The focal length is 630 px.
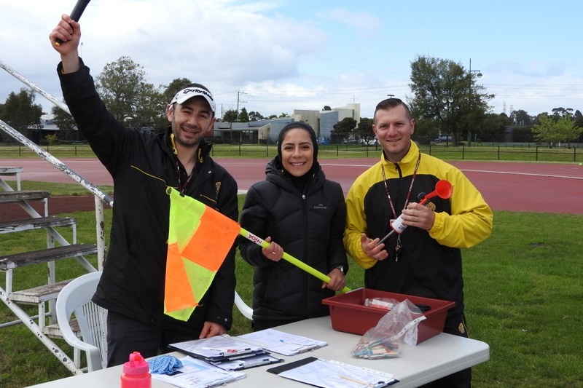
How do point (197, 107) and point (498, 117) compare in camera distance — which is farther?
point (498, 117)

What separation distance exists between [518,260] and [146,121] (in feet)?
190

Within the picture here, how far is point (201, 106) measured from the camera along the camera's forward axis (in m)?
3.14

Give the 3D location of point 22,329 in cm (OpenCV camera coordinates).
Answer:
(-262, 132, 614)

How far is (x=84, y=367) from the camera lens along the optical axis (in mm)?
5055

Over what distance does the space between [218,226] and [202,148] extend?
1.74ft

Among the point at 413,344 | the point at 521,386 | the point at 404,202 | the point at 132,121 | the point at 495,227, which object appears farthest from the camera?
the point at 132,121

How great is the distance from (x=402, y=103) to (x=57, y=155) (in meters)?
40.5

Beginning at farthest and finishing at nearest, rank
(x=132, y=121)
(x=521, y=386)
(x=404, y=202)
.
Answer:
(x=132, y=121)
(x=521, y=386)
(x=404, y=202)

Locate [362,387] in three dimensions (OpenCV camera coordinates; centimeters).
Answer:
(26, 71, 231)

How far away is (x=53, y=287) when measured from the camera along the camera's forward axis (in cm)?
488

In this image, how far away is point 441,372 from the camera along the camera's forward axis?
260 centimetres

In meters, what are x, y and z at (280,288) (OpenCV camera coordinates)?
(-0.06, 0.50, 3.35)

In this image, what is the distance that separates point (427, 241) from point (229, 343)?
3.92ft

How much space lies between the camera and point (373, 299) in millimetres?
3174

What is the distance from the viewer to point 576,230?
10906mm

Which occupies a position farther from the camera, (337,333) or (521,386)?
(521,386)

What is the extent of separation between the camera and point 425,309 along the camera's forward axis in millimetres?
3021

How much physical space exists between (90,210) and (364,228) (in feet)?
34.8

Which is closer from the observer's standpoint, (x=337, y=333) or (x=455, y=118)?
(x=337, y=333)

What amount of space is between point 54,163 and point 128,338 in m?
2.66

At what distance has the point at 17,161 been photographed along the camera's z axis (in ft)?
114

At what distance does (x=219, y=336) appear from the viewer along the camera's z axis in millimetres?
3059
